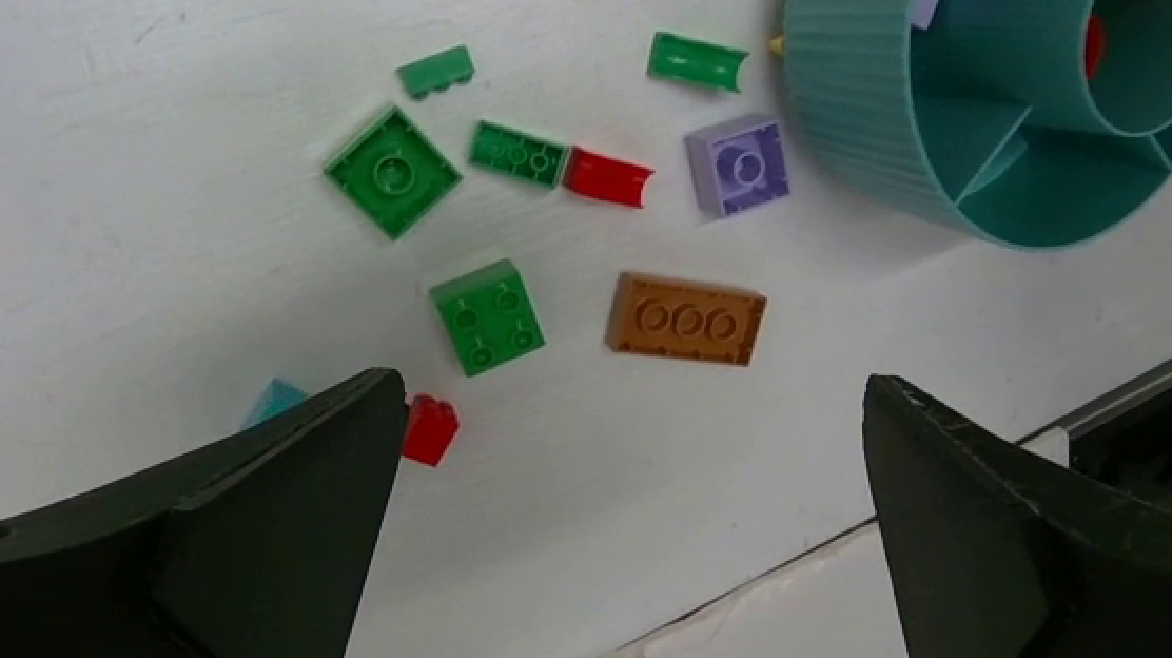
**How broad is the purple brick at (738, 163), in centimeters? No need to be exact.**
roughly 4 cm

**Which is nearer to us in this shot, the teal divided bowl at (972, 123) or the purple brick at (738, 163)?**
the teal divided bowl

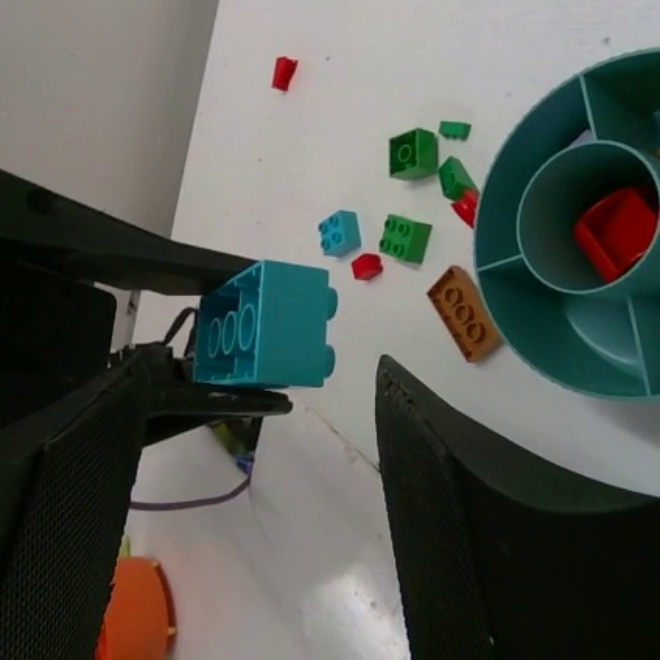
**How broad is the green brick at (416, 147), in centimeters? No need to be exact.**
roughly 4 cm

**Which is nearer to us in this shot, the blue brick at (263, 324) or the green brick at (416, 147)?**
the blue brick

